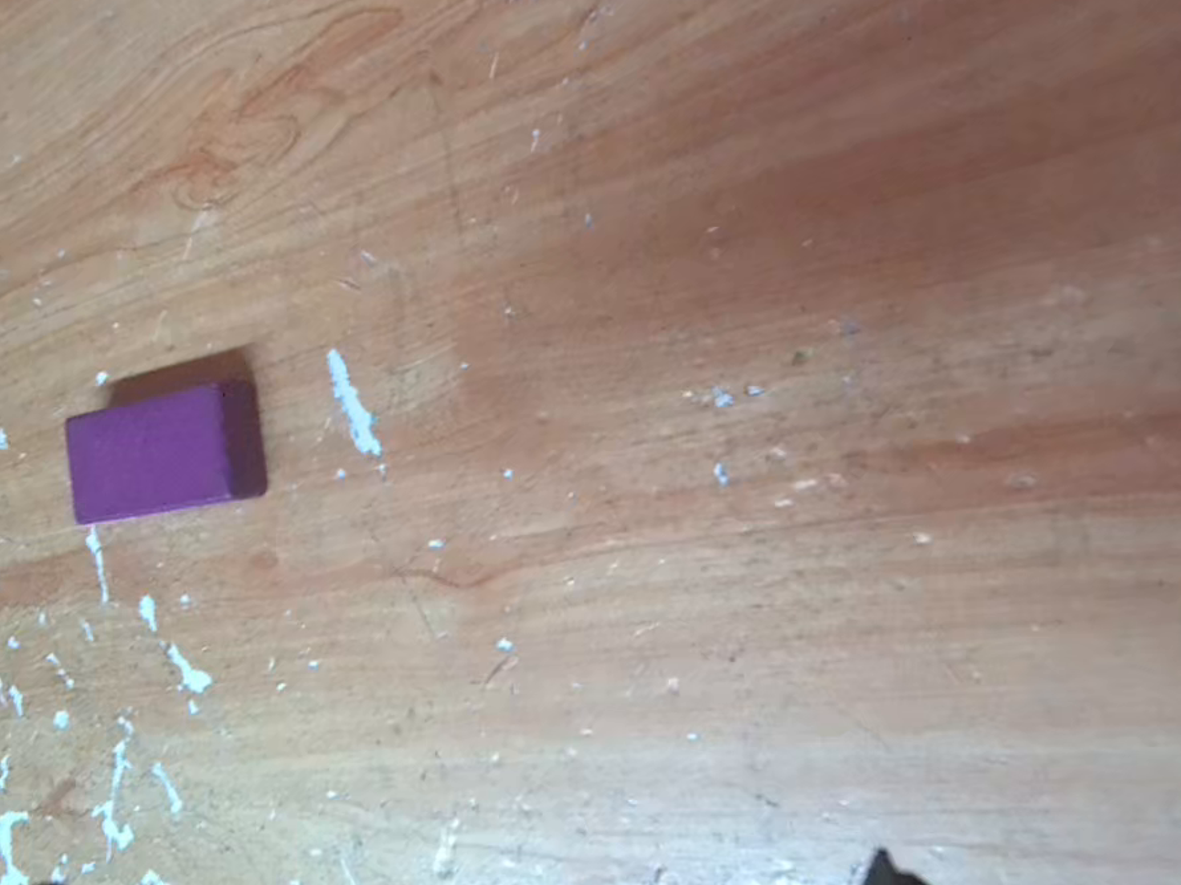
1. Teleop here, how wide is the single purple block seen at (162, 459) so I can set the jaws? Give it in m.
0.028
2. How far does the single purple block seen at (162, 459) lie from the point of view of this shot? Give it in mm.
236
